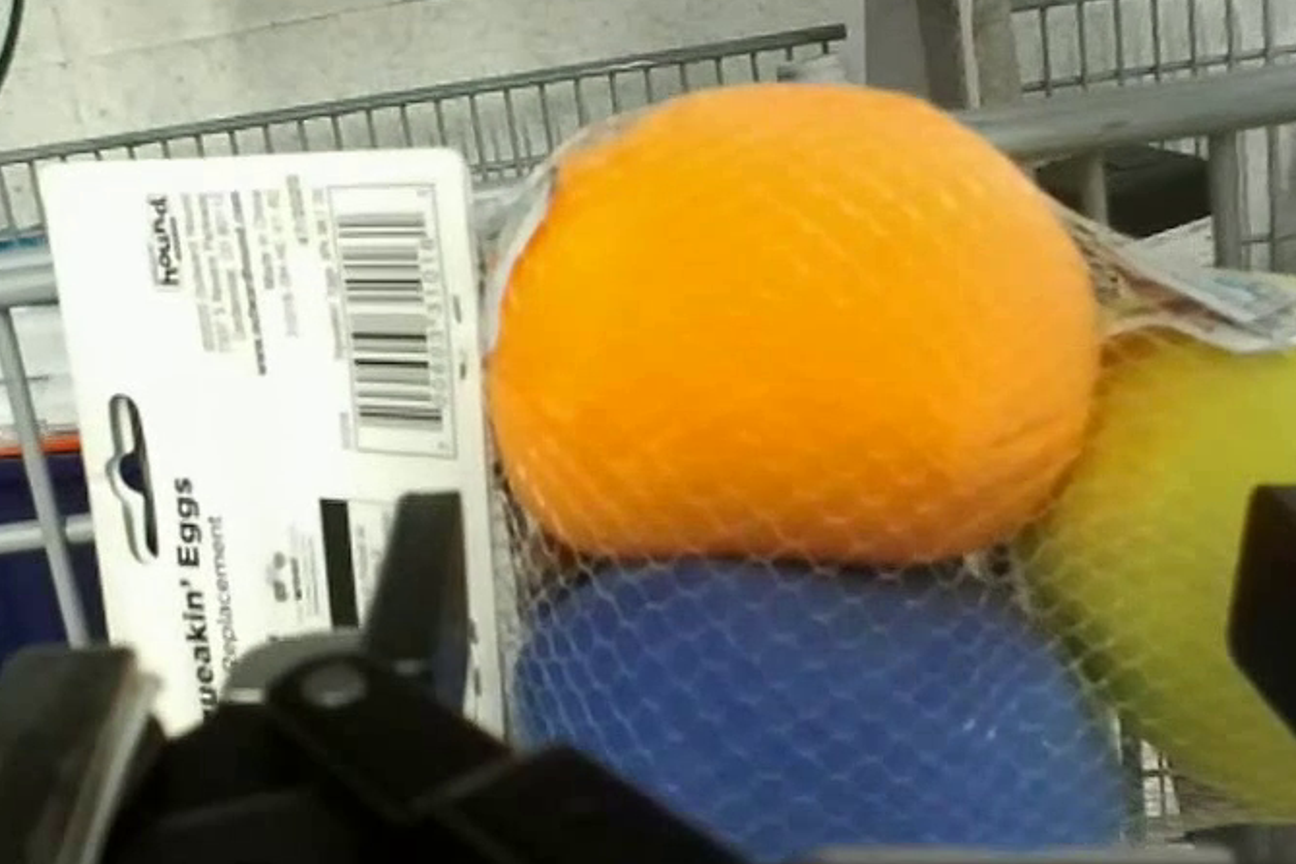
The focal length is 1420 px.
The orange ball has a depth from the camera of 16.5 cm.
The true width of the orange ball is 7.4 cm.
